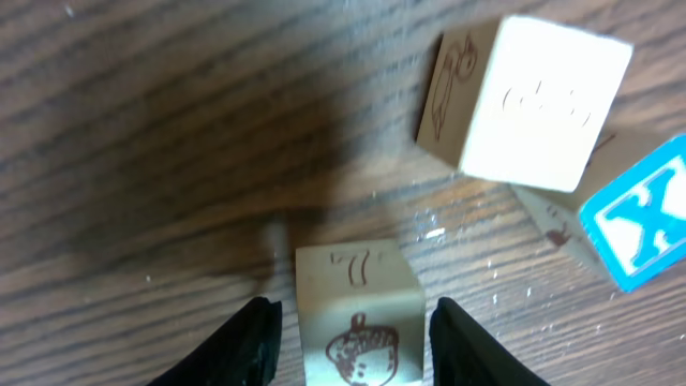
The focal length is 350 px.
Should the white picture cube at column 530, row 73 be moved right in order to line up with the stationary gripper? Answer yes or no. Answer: No.
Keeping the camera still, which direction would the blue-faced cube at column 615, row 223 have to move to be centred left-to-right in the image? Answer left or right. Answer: left
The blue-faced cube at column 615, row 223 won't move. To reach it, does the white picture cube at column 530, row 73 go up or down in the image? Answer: down
